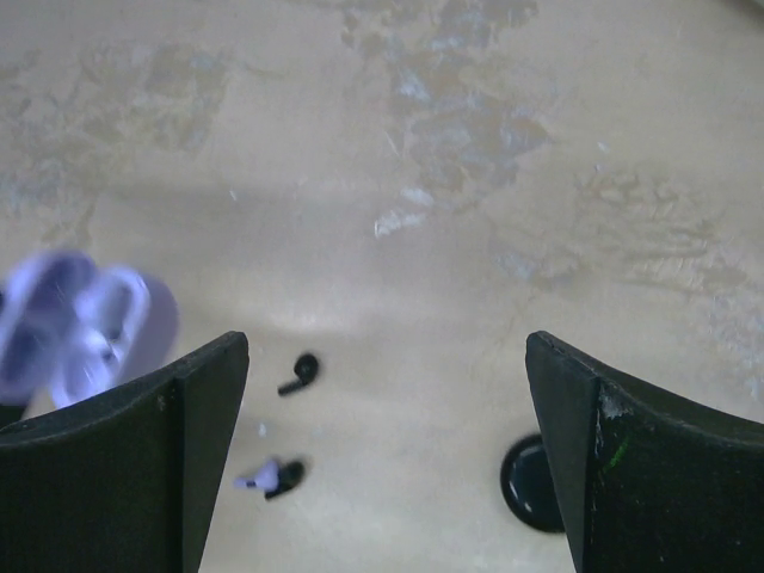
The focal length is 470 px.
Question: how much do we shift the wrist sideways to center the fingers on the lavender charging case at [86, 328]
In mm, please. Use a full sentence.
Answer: Taken left-right from the claw, the lavender charging case at [86, 328] is located 93 millimeters to the left.

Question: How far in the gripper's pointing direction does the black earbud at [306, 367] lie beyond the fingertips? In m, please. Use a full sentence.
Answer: In the pointing direction, the distance still to close between the jaws and the black earbud at [306, 367] is 0.059 meters.

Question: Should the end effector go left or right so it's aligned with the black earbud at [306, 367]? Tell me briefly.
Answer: The black earbud at [306, 367] lies to the gripper's left.

